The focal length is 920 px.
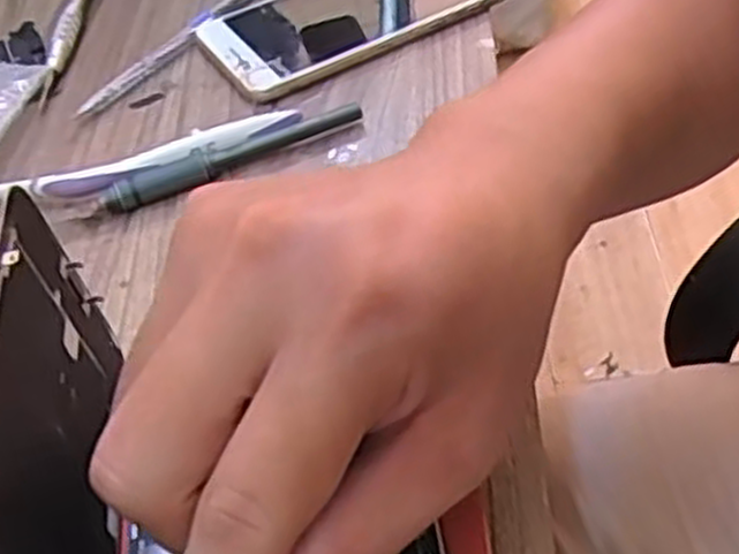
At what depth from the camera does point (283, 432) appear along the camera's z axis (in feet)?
0.603

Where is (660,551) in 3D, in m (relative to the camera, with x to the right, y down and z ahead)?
(0.139, 0.130, 0.432)

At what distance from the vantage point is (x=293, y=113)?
1.391 feet

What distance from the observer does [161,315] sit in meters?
0.207

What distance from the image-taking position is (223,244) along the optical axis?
19.7 cm

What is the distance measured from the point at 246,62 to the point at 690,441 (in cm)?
29.2

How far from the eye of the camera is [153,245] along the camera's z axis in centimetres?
38.4

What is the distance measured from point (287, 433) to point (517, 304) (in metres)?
0.063

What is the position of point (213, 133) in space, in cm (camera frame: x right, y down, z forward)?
(-6.7, -6.4, 41.1)

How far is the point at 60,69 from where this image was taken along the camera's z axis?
481 millimetres

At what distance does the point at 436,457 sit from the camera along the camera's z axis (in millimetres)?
206

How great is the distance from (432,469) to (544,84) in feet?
0.465

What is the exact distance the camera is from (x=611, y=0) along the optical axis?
36.5cm

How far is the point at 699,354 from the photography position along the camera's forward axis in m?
0.523

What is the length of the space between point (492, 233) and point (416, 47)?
0.907 feet

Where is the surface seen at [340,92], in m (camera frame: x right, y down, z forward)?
(-0.013, -0.089, 0.445)
